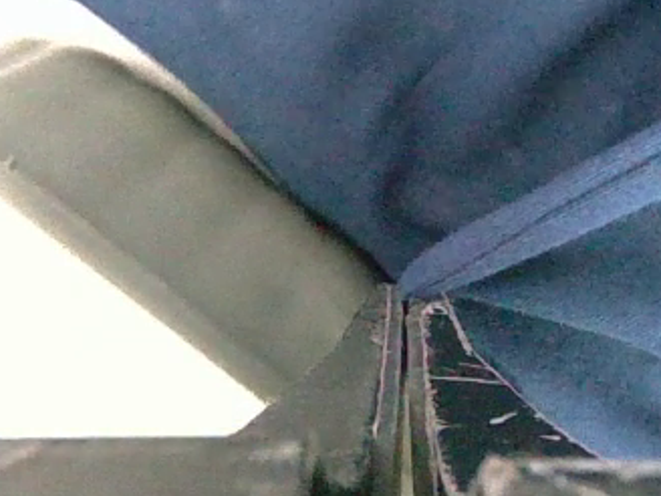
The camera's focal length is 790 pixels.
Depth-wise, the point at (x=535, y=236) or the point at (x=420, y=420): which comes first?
point at (x=420, y=420)

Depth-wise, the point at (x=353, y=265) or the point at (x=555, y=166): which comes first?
point at (x=555, y=166)

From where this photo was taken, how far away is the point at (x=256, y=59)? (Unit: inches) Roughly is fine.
6

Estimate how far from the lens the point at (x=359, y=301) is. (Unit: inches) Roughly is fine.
7

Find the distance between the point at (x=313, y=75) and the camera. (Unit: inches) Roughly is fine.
6

